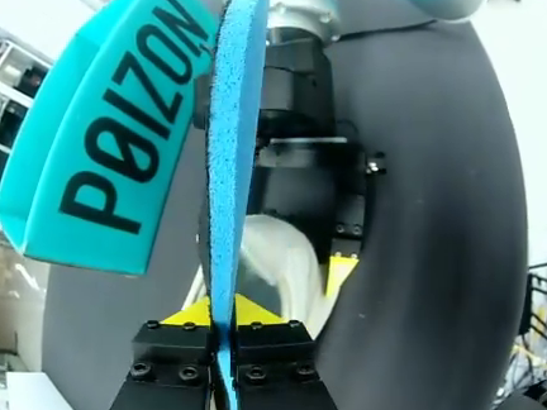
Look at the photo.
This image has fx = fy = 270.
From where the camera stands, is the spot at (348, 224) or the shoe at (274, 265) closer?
the shoe at (274, 265)
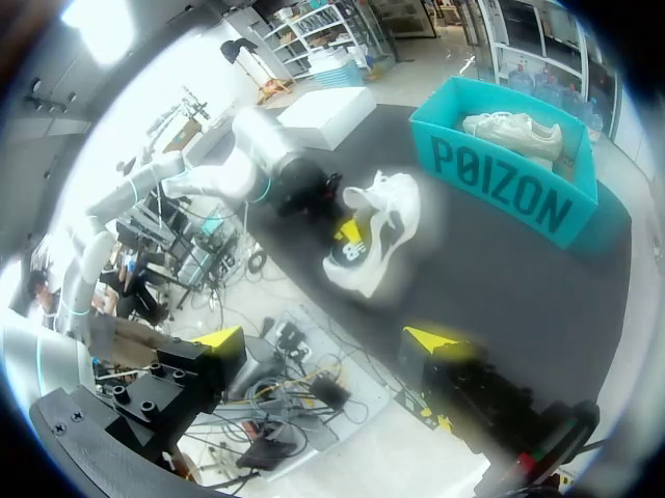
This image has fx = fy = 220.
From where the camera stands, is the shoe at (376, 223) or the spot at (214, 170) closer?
the shoe at (376, 223)
